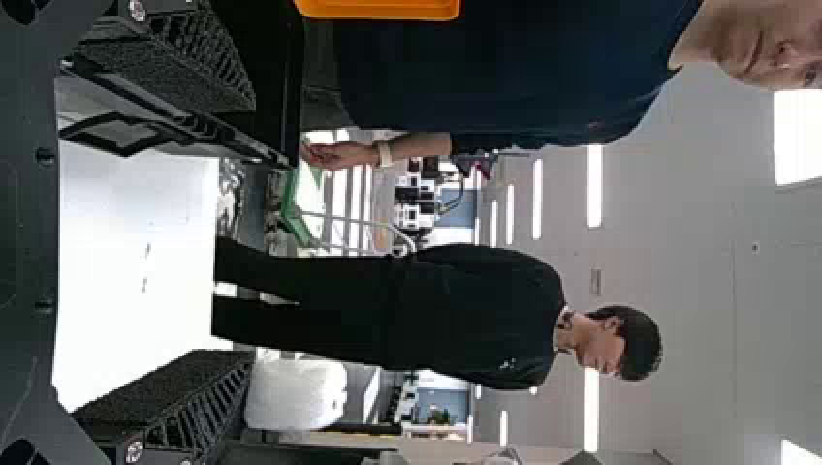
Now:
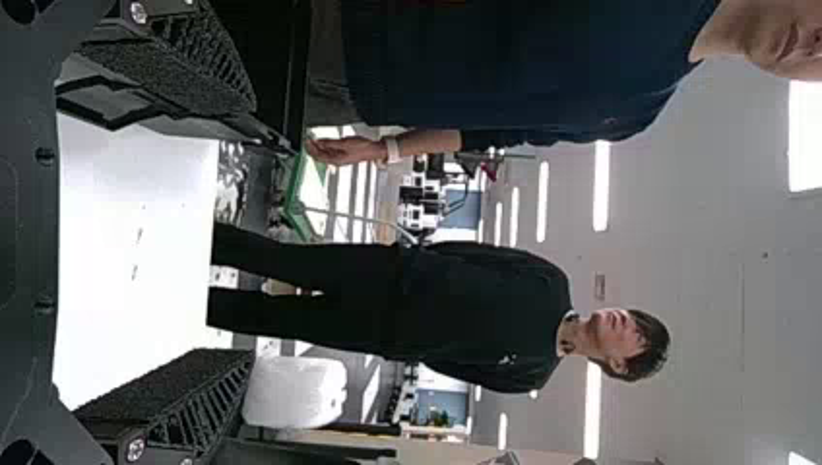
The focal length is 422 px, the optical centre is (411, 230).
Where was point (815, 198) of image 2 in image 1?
[805, 189]
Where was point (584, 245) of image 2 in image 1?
[579, 241]
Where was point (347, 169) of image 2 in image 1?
[343, 172]
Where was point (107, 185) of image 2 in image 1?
[118, 204]
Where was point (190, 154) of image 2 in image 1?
[194, 171]
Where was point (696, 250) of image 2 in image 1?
[689, 245]
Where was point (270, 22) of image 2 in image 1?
[266, 45]
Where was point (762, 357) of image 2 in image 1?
[755, 349]
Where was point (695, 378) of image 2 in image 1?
[690, 371]
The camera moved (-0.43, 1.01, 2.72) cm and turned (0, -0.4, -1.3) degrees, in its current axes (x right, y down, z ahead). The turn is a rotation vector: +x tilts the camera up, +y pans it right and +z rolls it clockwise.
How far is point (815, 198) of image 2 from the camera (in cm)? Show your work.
Match in image 1: (805, 189)
Lens distortion: small
Without the rotation = (805, 189) rotated by (0, 0.4, 1.3) degrees = (811, 198)
Disparity in x = 811 − 815 = -4 px, too small to triangulate
Estimated depth ≈ 187.5 cm
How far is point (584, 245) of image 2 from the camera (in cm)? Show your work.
Match in image 1: (579, 241)
Lens distortion: small
Without the rotation = (579, 241) rotated by (0, 0.4, 1.3) degrees = (582, 245)
Disparity in x = 582 − 584 = -2 px, too small to triangulate
Estimated depth ≈ 472.2 cm
